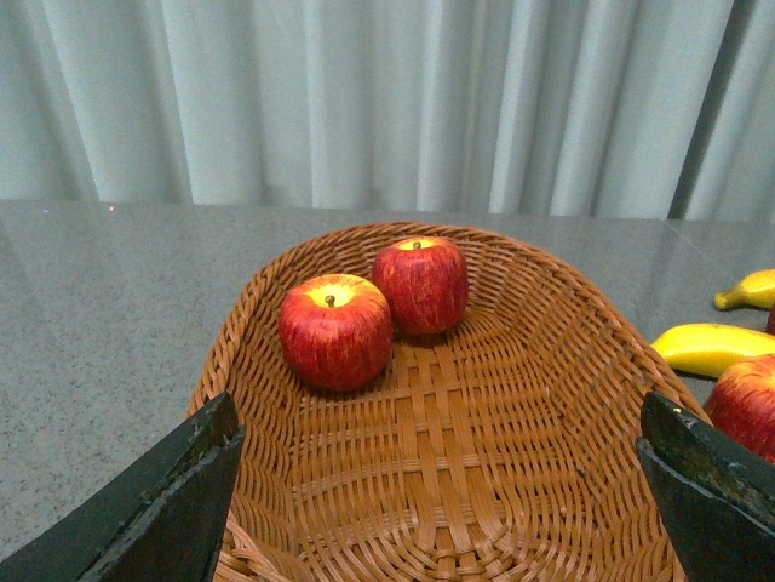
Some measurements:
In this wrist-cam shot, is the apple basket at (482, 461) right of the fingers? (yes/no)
yes
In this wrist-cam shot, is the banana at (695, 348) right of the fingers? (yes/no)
yes
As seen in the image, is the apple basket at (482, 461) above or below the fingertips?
below
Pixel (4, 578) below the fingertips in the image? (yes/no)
yes
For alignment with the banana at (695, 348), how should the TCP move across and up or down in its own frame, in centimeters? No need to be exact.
21 cm right, then 13 cm down
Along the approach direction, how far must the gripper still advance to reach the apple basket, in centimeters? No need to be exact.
11 cm
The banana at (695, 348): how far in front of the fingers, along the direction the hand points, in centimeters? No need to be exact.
20 cm
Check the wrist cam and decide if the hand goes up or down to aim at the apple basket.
down
